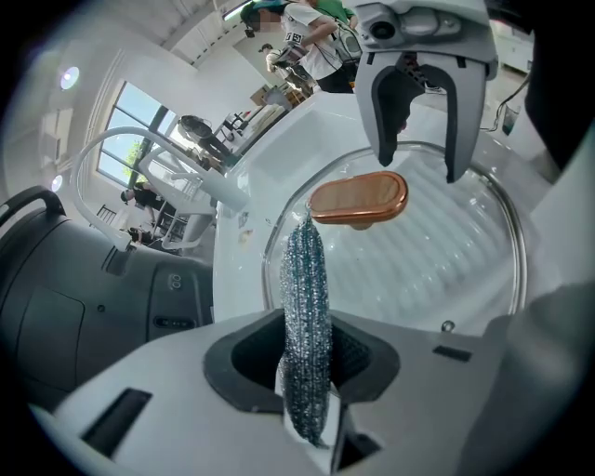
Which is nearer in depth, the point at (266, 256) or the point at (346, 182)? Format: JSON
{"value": "point at (346, 182)"}
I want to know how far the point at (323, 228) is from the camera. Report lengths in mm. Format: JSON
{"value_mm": 218}
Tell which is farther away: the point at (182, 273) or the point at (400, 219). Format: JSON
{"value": "point at (182, 273)"}
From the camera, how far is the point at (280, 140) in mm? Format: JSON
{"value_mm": 429}
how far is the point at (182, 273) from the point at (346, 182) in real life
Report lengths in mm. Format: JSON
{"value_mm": 442}
